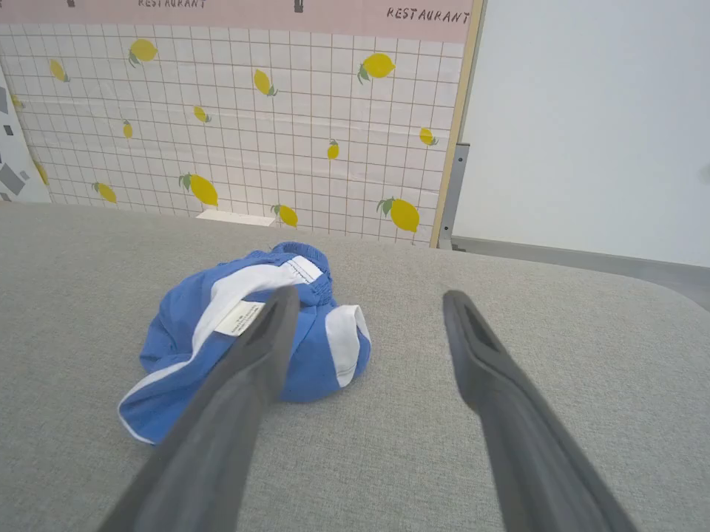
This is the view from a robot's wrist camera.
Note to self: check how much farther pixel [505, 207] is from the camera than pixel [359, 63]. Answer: 29.6 cm
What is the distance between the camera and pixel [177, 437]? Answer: 6.4 cm
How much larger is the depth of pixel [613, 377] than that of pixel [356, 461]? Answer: 7.2 cm
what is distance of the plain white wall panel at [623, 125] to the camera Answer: 96.1 cm
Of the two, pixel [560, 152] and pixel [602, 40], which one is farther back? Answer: Pixel [560, 152]
